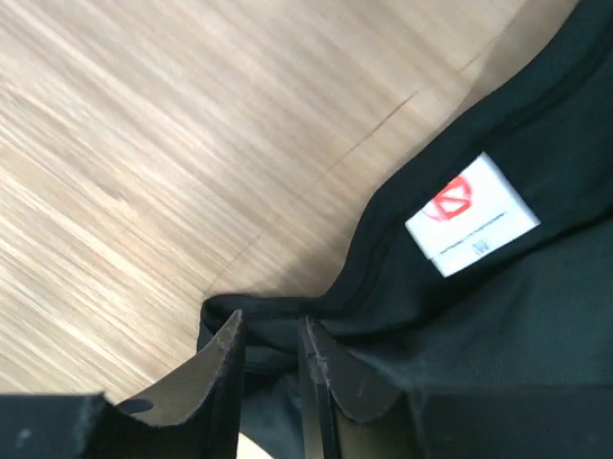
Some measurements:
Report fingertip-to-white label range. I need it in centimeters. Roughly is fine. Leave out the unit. 7
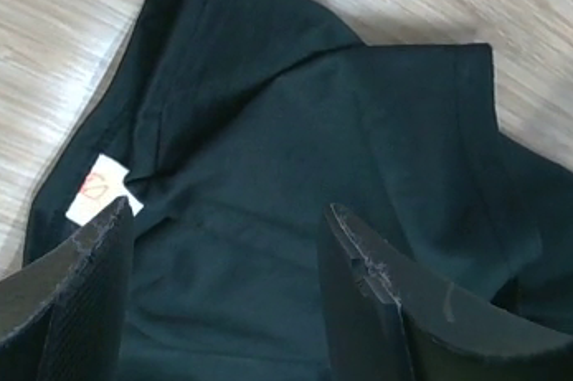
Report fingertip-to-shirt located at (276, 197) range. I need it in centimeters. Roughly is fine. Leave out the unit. 11
